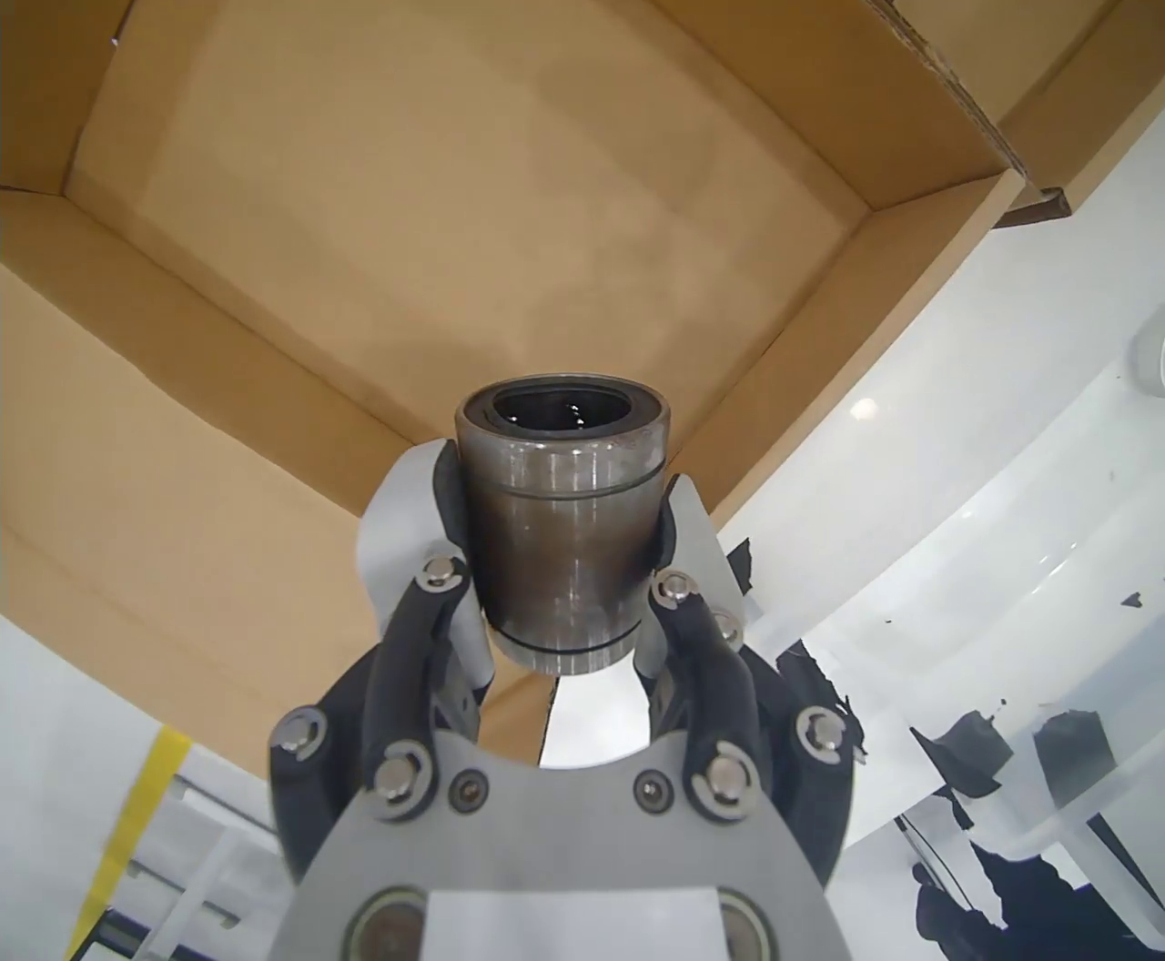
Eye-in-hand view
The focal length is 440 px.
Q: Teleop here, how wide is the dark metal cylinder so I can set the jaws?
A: approx. 1.7 in
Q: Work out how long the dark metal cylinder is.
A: approx. 3.1 in
